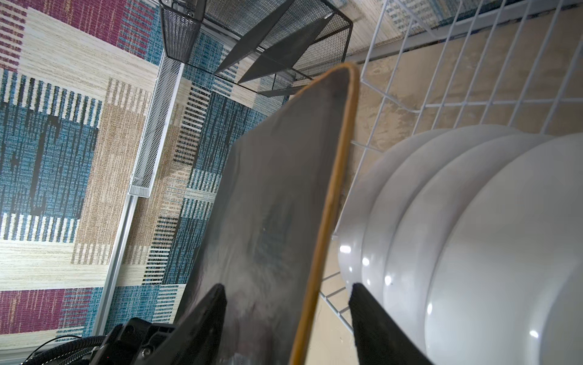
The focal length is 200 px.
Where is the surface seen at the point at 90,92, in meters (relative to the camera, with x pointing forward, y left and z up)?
(0.545, 0.527, 0.218)

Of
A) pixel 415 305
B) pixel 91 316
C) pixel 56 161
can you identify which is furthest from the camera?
pixel 91 316

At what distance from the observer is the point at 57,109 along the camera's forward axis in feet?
1.712

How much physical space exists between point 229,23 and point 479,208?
670 millimetres

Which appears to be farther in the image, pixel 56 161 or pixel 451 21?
pixel 56 161

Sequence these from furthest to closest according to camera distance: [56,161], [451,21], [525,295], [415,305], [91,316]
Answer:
[91,316] → [56,161] → [451,21] → [415,305] → [525,295]

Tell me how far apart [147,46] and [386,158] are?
0.715 meters

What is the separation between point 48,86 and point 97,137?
138 millimetres

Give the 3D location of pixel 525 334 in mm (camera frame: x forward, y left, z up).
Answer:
(110, -127, -77)

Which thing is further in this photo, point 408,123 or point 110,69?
point 110,69

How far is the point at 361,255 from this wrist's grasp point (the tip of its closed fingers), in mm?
97

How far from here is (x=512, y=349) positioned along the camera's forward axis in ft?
0.369

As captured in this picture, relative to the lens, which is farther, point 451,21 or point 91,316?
point 91,316

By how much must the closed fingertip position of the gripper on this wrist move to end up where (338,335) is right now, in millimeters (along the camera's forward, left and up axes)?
(285, -93, -219)

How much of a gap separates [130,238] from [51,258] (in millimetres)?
185

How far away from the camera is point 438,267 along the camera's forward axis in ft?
0.399

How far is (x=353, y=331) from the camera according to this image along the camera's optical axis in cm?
8.7

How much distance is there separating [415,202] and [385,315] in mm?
93

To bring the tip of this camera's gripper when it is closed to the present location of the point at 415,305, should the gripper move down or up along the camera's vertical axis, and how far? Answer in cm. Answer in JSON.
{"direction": "down", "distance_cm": 3.1}

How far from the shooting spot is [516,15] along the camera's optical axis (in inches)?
10.13

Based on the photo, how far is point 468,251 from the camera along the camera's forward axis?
0.115 meters

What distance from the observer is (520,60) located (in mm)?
245

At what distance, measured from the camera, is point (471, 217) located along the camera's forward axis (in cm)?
11.7

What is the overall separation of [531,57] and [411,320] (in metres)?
0.313

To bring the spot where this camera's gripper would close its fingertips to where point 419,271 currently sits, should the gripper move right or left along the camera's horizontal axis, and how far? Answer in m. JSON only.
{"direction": "right", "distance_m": 0.090}

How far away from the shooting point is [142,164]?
23.66 inches

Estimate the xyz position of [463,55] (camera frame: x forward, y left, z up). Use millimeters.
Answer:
(297, -255, 169)
